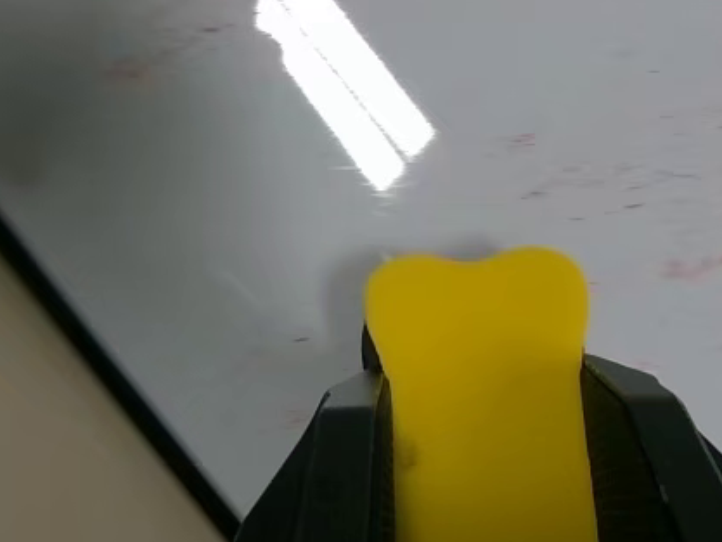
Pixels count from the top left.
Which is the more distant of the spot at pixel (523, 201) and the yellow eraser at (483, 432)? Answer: The spot at pixel (523, 201).
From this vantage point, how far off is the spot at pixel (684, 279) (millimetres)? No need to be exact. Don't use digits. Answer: One hundred twenty-one millimetres.
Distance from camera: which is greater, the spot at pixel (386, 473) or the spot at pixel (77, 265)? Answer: The spot at pixel (77, 265).
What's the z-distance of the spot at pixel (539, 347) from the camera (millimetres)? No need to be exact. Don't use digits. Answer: Ninety-two millimetres.
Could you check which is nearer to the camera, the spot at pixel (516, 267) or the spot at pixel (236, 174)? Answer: The spot at pixel (516, 267).
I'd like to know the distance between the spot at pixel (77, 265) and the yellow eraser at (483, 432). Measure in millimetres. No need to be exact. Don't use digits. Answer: Seventy-one millimetres.
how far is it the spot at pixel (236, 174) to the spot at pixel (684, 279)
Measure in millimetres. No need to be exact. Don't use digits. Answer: Eighty-two millimetres.
